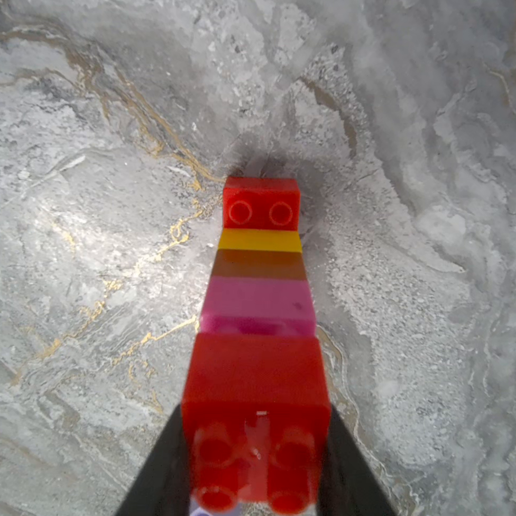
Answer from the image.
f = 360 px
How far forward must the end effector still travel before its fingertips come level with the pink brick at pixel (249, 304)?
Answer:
roughly 2.1 centimetres
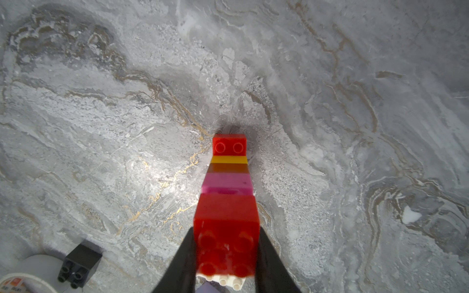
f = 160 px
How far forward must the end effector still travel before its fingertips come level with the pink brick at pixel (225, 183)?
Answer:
roughly 2.0 centimetres
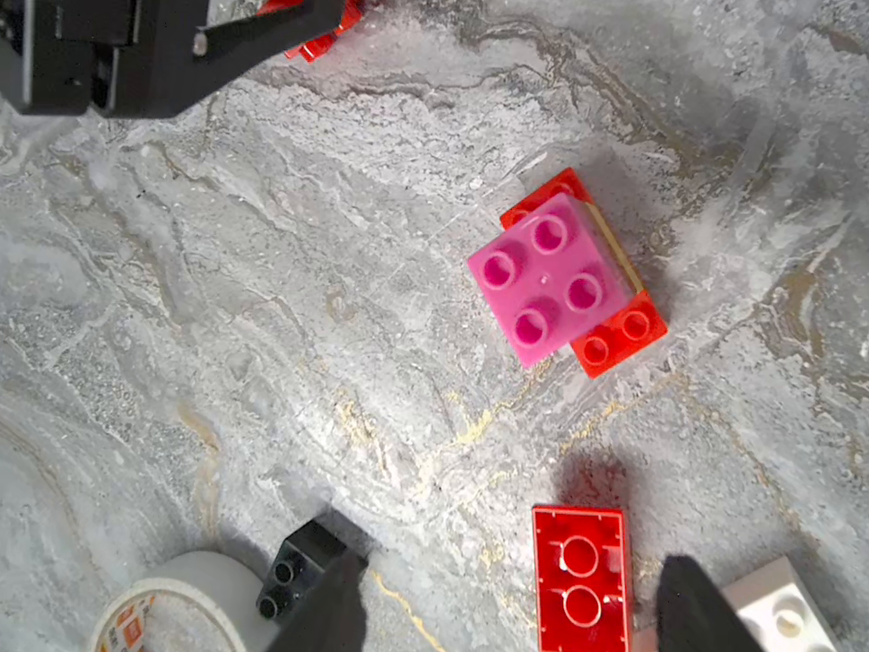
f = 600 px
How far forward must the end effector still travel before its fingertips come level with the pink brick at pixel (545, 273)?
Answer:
roughly 7.6 centimetres
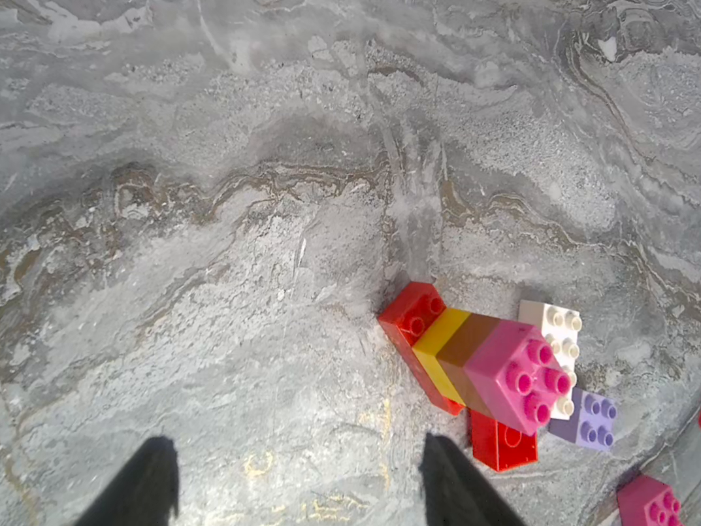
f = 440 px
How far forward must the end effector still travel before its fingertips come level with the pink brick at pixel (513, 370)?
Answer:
roughly 7.7 centimetres
